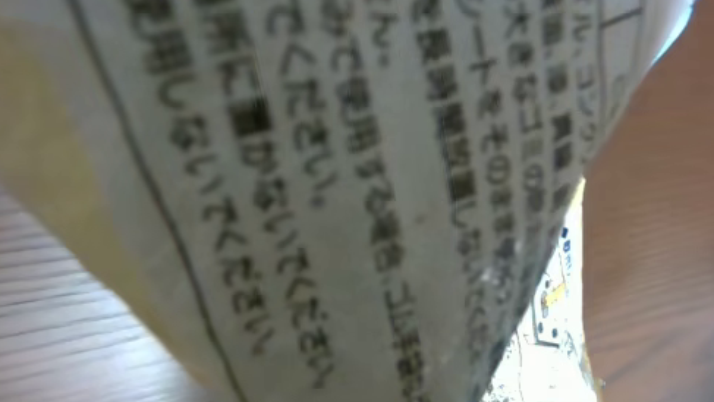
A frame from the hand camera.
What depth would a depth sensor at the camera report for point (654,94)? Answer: That's 0.176m.
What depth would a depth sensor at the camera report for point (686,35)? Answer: That's 0.169m.
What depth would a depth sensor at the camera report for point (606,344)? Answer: That's 0.246m.
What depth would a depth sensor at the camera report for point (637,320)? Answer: That's 0.250m.
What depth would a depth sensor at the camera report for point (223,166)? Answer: That's 0.064m.
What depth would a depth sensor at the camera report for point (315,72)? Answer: That's 0.062m.
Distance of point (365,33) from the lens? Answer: That's 0.063m.
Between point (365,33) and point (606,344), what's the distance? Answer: I'd say 0.242m.
